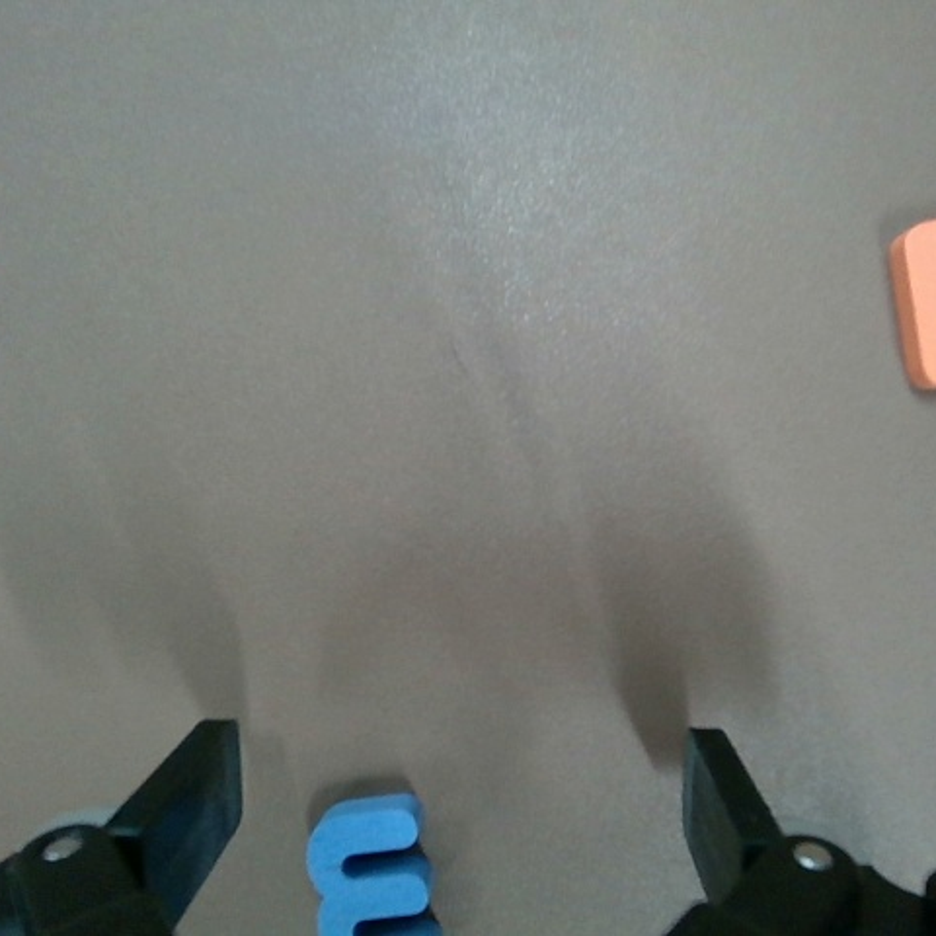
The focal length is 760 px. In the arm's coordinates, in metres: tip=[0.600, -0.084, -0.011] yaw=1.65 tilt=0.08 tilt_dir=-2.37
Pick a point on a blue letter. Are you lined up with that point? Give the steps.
Blue letter: pixel (365, 872)
Where the gripper would land: (463, 762)
Error right in the picture ≈ -0.020 m
Error up in the picture ≈ -0.020 m
Picture right, in the arm's axes = (cos(yaw), sin(yaw)) = (cos(1.65), sin(1.65)) = (-0.079, 0.997)
Picture up, in the arm's axes = (-sin(yaw), cos(yaw)) = (-0.997, -0.079)
Move = error right × picture right + error up × picture up = -0.020 × (-0.079, 0.997) + (-0.020) × (-0.997, -0.079) = (0.022, -0.018) m
Goal = tip + move = (0.600, -0.084) + (0.022, -0.018) = (0.622, -0.102) m
Length of the move = √(0.022² + (-0.018)²) = 0.028 m
Lined up (within 0.02 m)? 0.028 ≥ 0.02, so no
